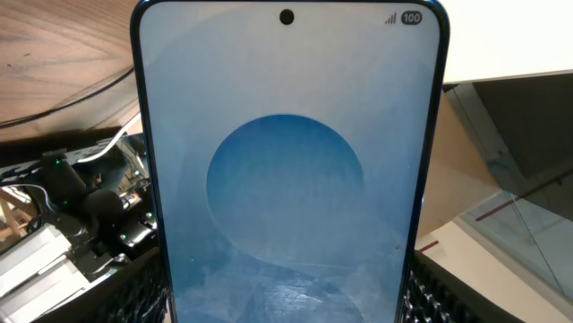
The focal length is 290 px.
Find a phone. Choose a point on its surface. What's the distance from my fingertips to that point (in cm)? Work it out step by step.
Where the fingertips would meet: at (285, 264), depth: about 9.5 cm
Phone: at (289, 88), depth: about 7.2 cm
Ahead = object depth - fingertip depth = 7.2 - 9.5 = -2.3 cm
Right of the fingertips: about 0.1 cm
Down from the fingertips: about -5.2 cm
Distance = sqrt(ahead^2 + right^2 + down^2) = sqrt((-2.3)^2 + 0.1^2 + (-5.2)^2) = 5.7 cm
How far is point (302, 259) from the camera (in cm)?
8.6
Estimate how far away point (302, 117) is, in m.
0.074
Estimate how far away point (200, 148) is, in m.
0.077
